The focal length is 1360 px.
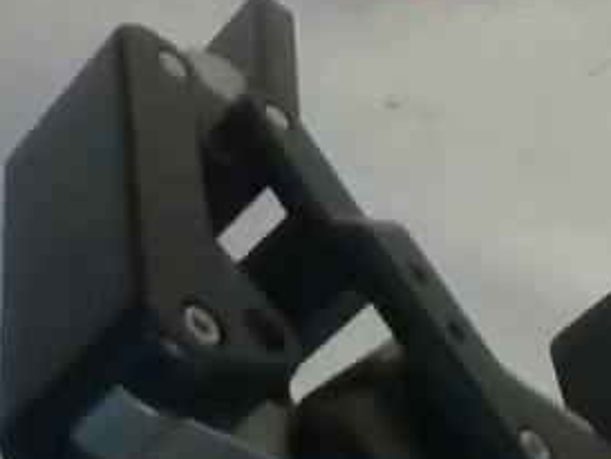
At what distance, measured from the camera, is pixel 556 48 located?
468 mm

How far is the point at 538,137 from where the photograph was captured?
0.486m

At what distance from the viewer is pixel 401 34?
45.7 cm

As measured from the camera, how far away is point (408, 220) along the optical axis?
1.630ft

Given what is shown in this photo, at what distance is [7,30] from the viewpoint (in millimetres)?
437

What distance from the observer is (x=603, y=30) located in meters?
0.467

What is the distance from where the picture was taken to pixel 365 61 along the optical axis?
46.0 centimetres

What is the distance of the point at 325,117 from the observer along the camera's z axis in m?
0.469

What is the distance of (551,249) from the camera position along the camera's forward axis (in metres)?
0.514

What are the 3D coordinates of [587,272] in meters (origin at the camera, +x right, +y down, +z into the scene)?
(0.107, 0.016, 0.522)
